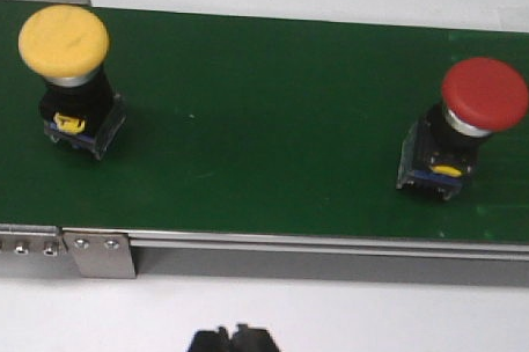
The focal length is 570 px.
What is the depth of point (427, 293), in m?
0.365
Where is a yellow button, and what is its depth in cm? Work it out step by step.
Pixel: (63, 39)
Opposite edges: (19, 41), (109, 41)
Apparent size = 109 - 19 = 90 px
True size ≈ 3.9 cm
Distance = focal length * true size / apparent size = 570 * 3.9 / 90 = 24.7 cm
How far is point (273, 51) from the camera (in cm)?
34.3
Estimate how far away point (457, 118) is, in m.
0.266
